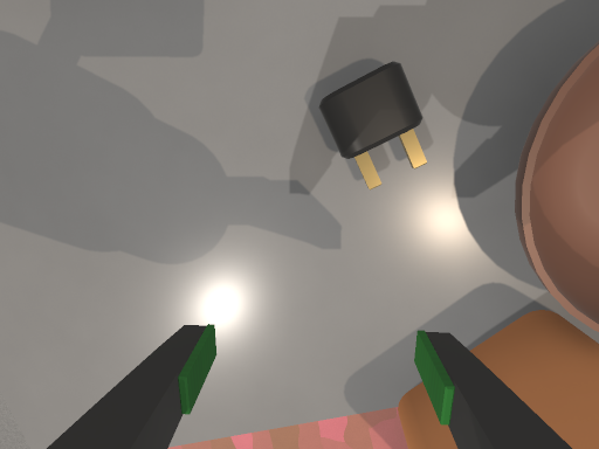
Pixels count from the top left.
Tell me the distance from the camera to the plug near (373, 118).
Roughly 5.7 inches

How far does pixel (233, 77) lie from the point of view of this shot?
Roughly 6.6 inches

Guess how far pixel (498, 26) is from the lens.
Roughly 6.1 inches

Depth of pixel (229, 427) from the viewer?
Roughly 8.5 inches

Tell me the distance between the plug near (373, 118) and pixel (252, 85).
Roughly 2.5 inches

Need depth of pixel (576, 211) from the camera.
Roughly 6.6 inches

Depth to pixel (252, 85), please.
Roughly 6.6 inches

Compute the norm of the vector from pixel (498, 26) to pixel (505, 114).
Roughly 1.5 inches

